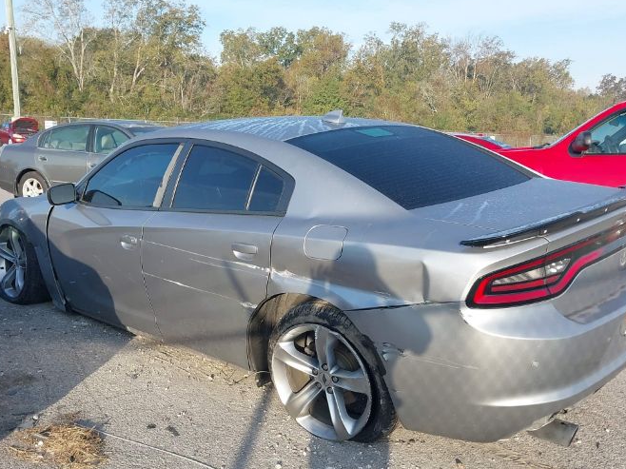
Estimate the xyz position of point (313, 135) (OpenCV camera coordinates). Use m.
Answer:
(0.00, -0.57, 3.88)

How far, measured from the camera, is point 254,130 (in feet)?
13.2

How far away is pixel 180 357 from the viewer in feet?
14.7

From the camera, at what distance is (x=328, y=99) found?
43.1 meters

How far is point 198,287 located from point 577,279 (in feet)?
6.61

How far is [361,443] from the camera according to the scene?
3271mm

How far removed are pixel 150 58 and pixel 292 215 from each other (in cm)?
4922

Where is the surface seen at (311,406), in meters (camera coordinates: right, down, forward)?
(-0.01, 0.89, 3.45)

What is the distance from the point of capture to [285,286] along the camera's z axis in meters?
3.34

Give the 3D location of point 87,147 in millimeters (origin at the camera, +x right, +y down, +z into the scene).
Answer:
(-3660, -1399, 10979)

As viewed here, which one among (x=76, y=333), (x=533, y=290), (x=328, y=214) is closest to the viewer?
(x=533, y=290)

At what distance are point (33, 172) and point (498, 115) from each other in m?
39.9

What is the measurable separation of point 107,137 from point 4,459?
27.5ft

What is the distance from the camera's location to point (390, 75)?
52173 millimetres

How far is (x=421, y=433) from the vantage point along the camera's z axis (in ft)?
10.7

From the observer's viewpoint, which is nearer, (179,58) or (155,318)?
(155,318)

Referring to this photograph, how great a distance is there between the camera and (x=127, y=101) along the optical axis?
155 feet

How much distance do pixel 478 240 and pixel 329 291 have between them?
801 millimetres

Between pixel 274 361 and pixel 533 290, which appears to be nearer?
pixel 533 290

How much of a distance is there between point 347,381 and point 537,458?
0.98 metres

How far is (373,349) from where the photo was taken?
118 inches

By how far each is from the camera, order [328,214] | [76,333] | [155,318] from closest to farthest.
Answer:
[328,214]
[155,318]
[76,333]

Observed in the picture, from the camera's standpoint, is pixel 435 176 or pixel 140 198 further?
pixel 140 198
